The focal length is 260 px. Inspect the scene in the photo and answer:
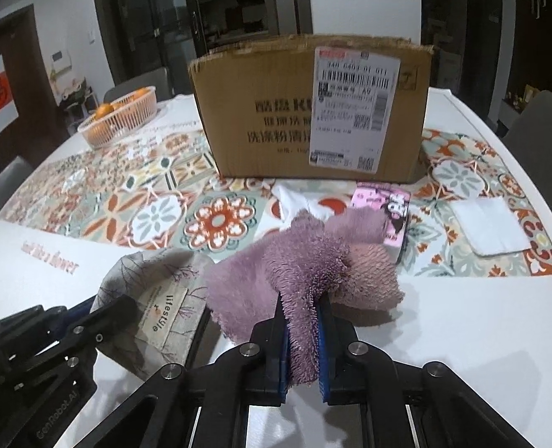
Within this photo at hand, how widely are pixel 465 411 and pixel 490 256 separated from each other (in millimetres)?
202

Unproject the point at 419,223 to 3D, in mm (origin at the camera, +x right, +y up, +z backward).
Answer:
(137, 1, -220)

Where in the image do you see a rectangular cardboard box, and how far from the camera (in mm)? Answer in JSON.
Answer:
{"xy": [264, 110], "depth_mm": 237}

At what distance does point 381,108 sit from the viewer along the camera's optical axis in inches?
8.13

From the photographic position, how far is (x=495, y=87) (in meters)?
1.568

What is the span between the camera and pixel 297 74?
0.204 metres

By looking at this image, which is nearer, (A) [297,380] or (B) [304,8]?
(A) [297,380]

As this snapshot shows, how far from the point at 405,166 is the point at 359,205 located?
3.39 inches

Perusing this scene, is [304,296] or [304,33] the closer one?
[304,296]

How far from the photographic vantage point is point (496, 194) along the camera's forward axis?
23.0 centimetres

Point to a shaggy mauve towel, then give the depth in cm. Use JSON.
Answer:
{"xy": [298, 273], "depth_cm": 10.9}

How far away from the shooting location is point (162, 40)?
137.9cm

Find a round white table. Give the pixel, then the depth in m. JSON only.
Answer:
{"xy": [487, 340], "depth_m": 0.130}

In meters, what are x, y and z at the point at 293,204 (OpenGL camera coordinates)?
(0.016, 0.018, -0.239)

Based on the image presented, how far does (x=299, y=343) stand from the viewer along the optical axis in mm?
86

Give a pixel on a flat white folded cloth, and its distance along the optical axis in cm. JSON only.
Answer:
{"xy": [491, 227], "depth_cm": 19.3}

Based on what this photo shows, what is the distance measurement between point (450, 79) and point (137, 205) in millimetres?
3698

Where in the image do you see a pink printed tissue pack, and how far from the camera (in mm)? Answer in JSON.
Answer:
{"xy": [386, 202], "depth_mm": 208}

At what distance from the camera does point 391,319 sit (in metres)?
0.164

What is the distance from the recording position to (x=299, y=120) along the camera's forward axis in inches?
9.34

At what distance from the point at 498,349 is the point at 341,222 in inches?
6.45

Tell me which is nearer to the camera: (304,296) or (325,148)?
(304,296)
